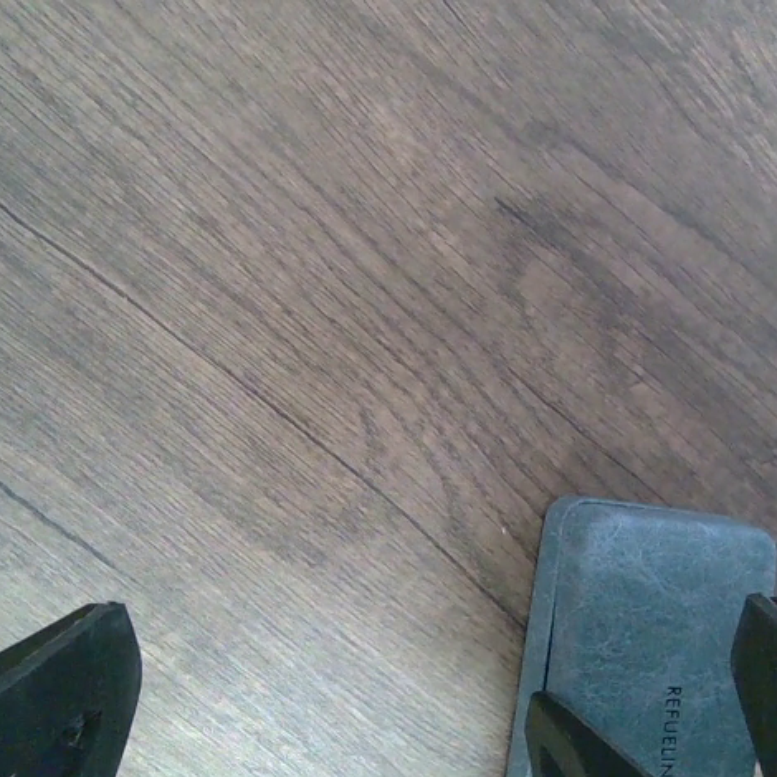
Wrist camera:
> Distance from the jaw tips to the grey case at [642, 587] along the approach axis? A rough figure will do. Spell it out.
seventy-four millimetres
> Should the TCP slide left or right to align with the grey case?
right
